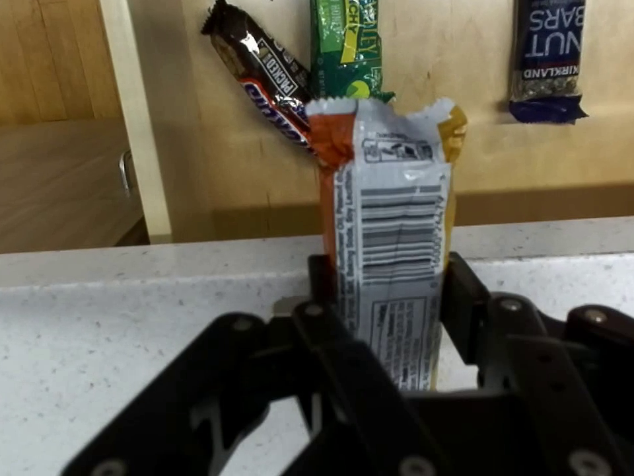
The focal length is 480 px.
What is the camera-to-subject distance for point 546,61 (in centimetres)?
28.2

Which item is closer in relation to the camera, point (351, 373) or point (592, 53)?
point (351, 373)

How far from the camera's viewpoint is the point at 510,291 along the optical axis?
18.7cm

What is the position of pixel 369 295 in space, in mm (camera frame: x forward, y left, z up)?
(152, -16, -18)

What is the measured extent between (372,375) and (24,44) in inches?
44.63

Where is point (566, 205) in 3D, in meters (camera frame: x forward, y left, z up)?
(0.334, -0.169, 0.022)

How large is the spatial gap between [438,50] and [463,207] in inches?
4.11

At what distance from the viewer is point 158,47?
0.793 ft

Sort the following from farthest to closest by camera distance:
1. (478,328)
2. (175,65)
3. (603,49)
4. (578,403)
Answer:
(603,49) > (175,65) > (478,328) > (578,403)

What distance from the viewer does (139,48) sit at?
218mm

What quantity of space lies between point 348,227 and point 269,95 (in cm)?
16.2

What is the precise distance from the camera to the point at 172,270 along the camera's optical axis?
0.19m

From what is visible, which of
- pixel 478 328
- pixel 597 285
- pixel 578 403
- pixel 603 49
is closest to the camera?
pixel 578 403

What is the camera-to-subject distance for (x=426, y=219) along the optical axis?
5.73 inches

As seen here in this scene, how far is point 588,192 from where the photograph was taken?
331 millimetres

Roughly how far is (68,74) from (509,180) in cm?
96.0

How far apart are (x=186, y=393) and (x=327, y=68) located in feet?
0.75

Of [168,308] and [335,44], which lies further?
[335,44]

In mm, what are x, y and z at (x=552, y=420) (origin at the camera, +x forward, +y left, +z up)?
(79, -38, -29)

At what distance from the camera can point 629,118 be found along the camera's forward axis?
312 millimetres

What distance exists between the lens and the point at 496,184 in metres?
0.33

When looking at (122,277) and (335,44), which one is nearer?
(122,277)

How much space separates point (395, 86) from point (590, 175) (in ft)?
0.47
